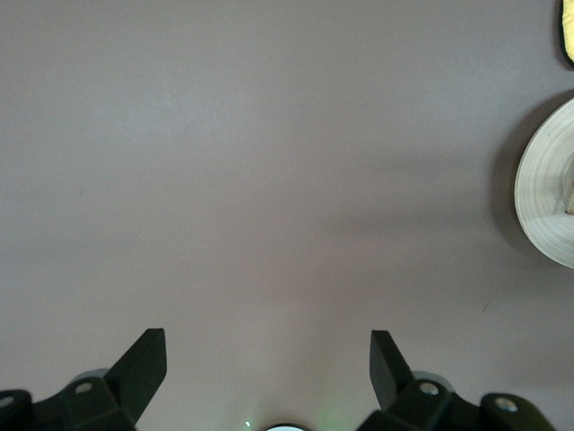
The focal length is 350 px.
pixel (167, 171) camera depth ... 59.4 cm.
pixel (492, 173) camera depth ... 57.7 cm.
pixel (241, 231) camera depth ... 61.5 cm.
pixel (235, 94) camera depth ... 56.1 cm.
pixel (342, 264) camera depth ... 62.4 cm.
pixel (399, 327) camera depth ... 65.0 cm.
